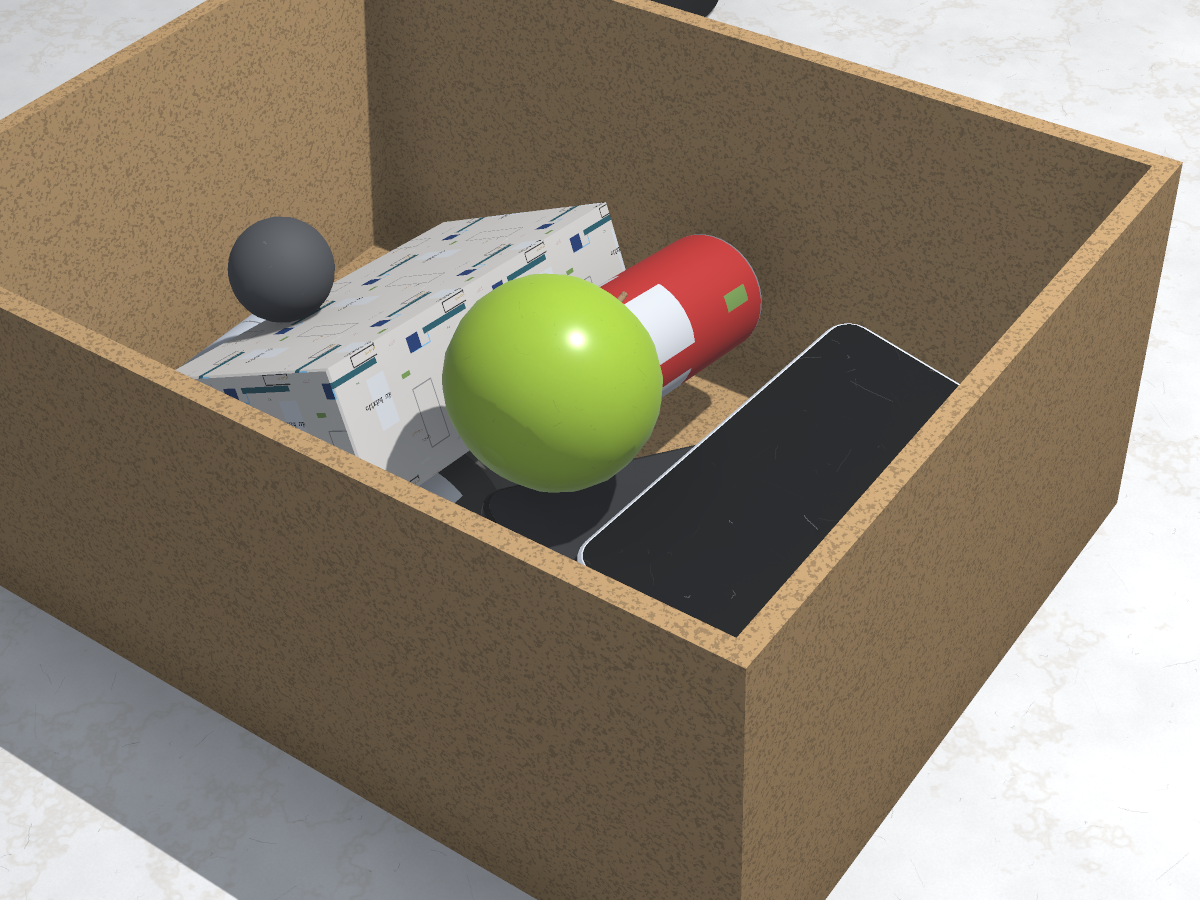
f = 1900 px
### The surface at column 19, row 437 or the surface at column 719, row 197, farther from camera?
the surface at column 719, row 197

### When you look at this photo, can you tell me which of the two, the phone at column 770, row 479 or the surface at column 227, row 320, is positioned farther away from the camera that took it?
the surface at column 227, row 320

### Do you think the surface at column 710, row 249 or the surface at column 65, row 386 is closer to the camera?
the surface at column 65, row 386

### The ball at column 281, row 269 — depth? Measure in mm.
749mm

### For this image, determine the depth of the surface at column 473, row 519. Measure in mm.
566mm

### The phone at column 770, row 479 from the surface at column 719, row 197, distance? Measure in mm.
183mm

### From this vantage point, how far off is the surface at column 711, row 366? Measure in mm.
884mm

